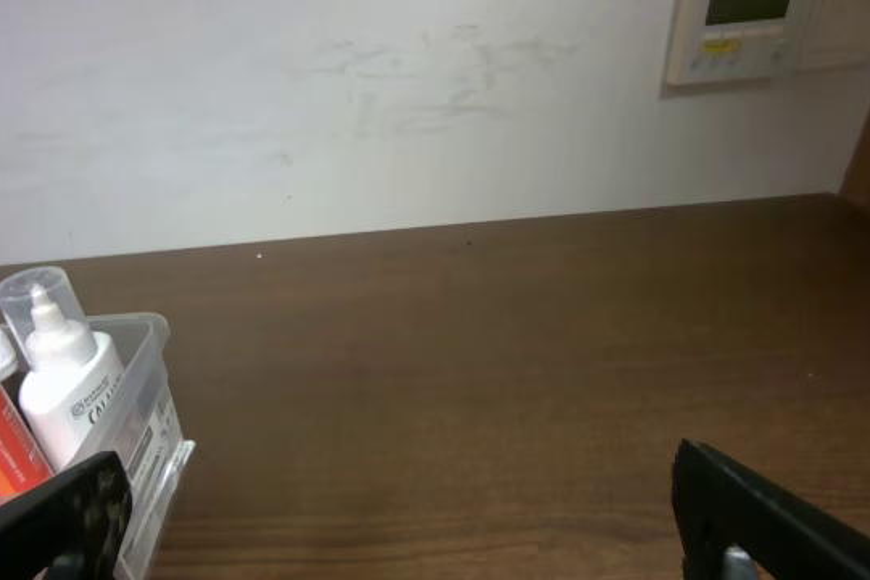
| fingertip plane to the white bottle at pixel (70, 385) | 13.0cm |
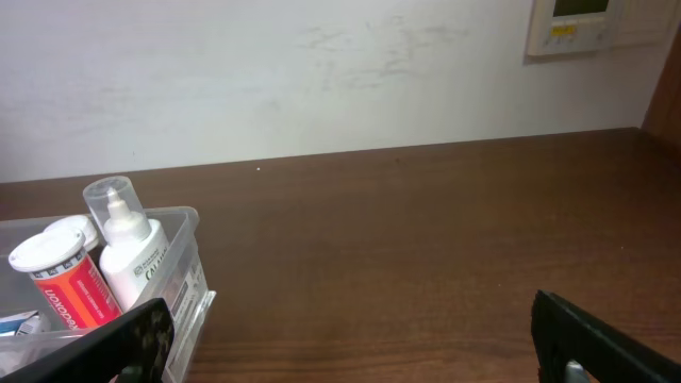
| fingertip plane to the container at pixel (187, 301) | 14.0cm |
